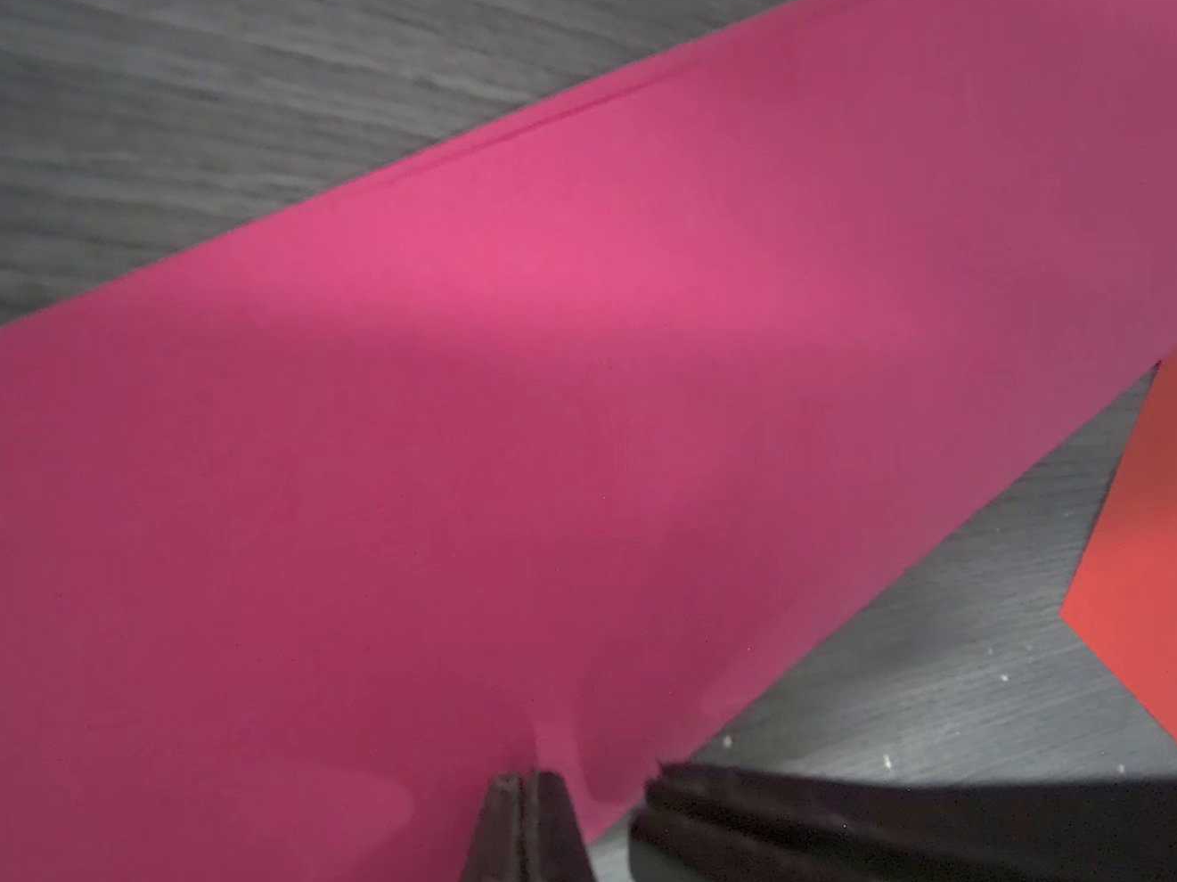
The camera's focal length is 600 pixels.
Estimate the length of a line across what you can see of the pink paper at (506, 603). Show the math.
Real size ≈ 10.2 cm
Opposite edges: (341, 190), (597, 829)
Apparent size = sqrt((597 - 341)^2 + (829 - 190)^2) = 688 px
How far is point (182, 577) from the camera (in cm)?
7.3
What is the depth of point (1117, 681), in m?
0.178
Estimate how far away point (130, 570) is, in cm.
7.1
